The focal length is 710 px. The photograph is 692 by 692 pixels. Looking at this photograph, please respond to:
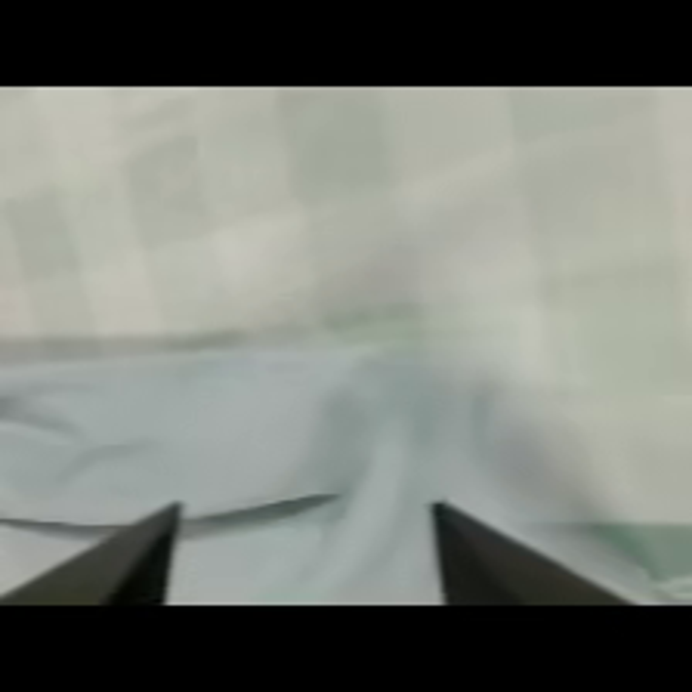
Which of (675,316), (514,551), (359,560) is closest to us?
(514,551)

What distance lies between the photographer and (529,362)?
0.25m

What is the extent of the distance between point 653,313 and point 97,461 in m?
0.27

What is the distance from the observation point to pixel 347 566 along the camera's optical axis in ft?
1.02

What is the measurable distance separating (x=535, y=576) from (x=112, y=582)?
0.09 m

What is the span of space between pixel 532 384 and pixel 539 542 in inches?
2.38

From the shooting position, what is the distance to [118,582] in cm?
14.7

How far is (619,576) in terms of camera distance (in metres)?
0.25

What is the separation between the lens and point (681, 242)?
214mm

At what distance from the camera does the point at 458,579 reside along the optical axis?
0.576 ft

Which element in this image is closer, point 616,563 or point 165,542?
point 165,542

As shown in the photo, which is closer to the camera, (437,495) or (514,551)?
(514,551)

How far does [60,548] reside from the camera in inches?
15.88

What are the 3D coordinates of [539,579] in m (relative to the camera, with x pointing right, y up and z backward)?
(0.048, -0.039, -0.143)

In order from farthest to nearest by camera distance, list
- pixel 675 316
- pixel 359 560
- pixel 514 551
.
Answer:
pixel 359 560
pixel 675 316
pixel 514 551

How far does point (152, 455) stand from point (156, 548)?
182 millimetres

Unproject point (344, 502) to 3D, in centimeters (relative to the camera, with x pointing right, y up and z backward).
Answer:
(1.9, -5.0, -30.2)

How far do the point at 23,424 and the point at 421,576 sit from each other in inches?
9.09

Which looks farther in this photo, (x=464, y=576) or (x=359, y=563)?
(x=359, y=563)

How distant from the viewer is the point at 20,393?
1.254 ft

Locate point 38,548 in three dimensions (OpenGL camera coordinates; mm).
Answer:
(-152, -96, -413)

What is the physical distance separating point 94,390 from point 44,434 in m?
0.05

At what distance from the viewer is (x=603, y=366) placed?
0.24 metres
